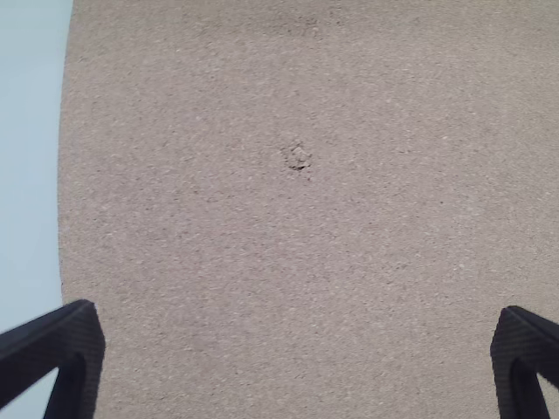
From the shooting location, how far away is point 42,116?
0.707 feet

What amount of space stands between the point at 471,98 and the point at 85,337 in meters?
0.219

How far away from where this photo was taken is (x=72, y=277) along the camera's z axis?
0.685ft

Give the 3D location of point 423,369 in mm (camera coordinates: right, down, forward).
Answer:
(60, 74, 220)

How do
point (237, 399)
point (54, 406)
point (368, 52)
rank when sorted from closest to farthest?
point (54, 406), point (237, 399), point (368, 52)

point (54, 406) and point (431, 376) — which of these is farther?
point (431, 376)

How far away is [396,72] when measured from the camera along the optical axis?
9.13 inches

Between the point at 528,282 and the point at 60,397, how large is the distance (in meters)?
0.226

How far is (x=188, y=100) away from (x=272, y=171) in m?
0.054

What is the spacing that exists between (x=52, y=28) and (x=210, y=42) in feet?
0.325

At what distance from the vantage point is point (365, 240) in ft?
0.732

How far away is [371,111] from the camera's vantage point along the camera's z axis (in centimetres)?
22.9

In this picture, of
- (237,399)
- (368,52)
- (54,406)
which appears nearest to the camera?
(54,406)

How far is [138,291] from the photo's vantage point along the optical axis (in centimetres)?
21.1

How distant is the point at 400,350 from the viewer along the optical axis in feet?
0.722

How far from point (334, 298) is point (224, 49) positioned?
0.132 metres

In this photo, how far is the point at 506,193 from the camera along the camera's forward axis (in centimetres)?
23.2

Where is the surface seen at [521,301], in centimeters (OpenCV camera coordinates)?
(11.7, 4.4, 22.7)

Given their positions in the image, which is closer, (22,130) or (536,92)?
(22,130)

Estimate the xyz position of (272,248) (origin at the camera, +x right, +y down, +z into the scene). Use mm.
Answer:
(-13, 14, 219)

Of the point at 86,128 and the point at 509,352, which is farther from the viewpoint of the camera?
the point at 86,128

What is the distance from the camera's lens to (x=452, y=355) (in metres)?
0.222

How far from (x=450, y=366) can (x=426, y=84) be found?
0.144 meters
